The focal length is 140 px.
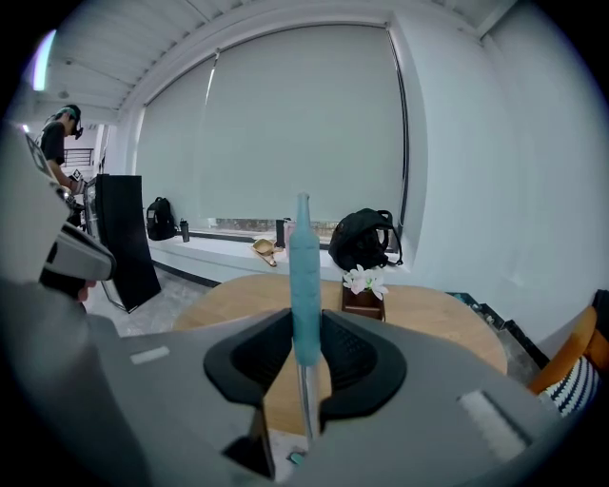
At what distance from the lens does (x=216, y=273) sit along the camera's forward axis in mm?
1087

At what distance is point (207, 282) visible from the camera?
1145mm

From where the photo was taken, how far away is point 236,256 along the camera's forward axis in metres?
0.980

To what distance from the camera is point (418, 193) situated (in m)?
0.719

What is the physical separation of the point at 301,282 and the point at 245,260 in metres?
0.979

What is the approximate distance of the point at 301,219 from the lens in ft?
0.325

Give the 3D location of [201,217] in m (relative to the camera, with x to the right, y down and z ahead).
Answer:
(-1.029, -0.237, 1.203)

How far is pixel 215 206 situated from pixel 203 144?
619 millimetres

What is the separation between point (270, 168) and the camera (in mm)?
964

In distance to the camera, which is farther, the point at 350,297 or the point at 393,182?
the point at 393,182

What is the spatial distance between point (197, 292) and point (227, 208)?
2.666 ft

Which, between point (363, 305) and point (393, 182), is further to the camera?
point (393, 182)

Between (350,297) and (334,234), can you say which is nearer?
(350,297)

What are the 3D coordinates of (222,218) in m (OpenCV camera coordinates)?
(-0.747, -0.206, 1.149)

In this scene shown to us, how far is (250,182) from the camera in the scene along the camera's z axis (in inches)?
40.00

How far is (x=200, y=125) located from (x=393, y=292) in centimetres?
193.2

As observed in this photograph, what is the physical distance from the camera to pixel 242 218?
1.116 metres

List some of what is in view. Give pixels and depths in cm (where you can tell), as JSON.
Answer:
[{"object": "wooden table", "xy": [433, 328]}, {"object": "broom", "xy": [303, 258], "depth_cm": 9.5}]
